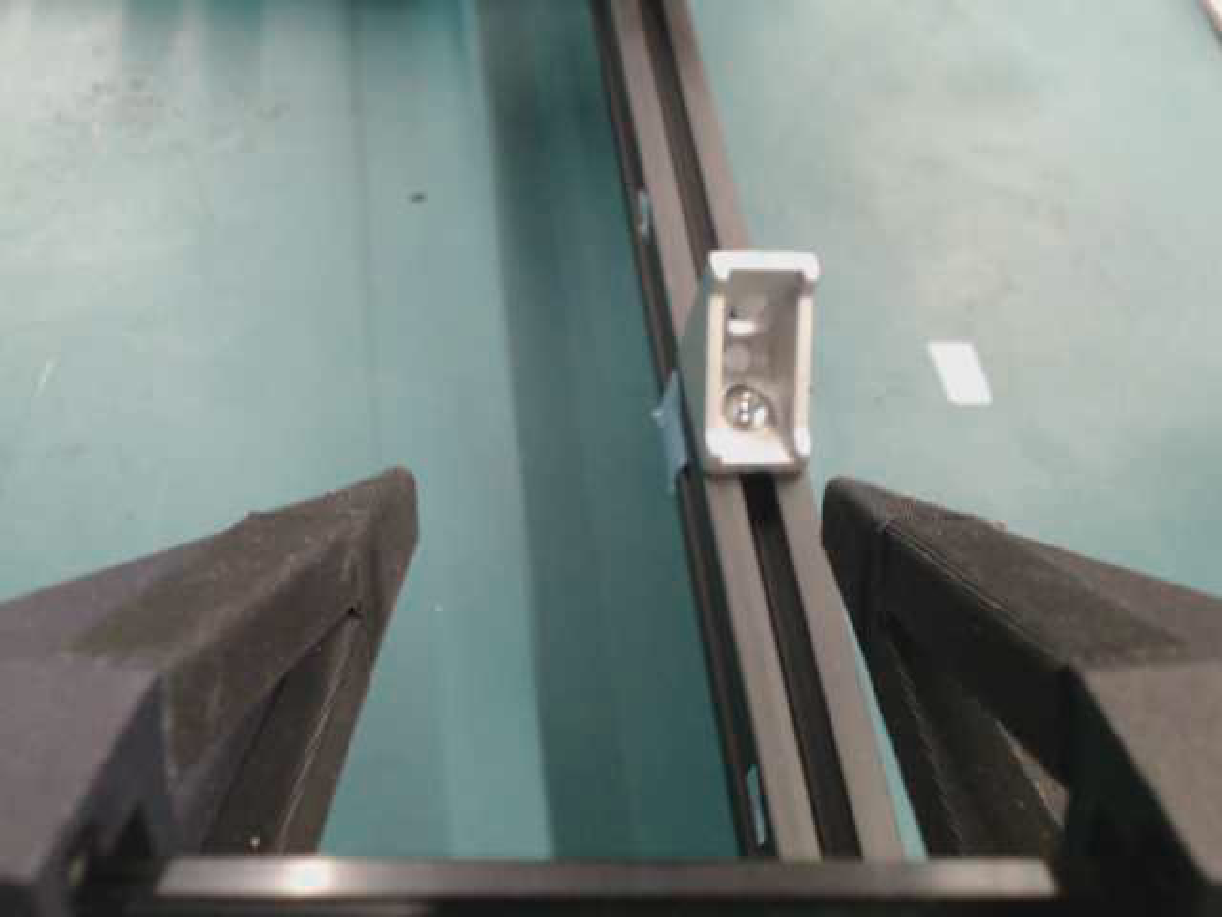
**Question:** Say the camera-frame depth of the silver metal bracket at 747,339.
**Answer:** about 8.6 inches

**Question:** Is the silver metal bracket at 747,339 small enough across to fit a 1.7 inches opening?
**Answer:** yes

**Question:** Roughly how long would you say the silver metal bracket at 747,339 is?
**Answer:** about 1.5 inches

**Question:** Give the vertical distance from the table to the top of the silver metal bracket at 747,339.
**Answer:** about 2.5 inches

